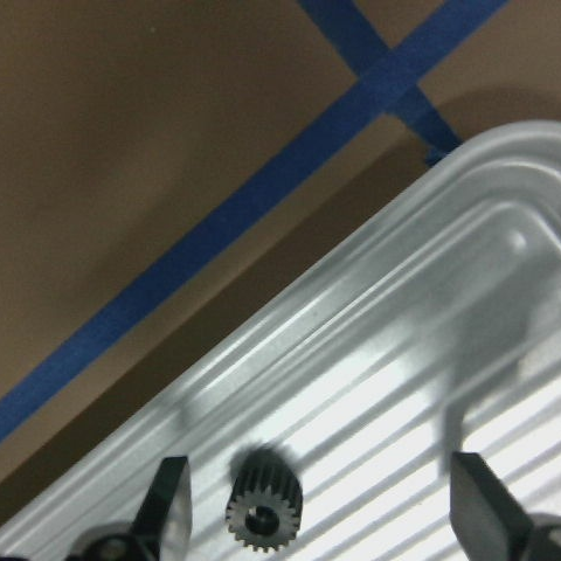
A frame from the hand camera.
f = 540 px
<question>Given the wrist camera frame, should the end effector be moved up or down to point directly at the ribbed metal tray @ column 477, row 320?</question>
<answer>Up.</answer>
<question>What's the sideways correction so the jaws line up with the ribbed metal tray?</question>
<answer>Right: 41mm.</answer>
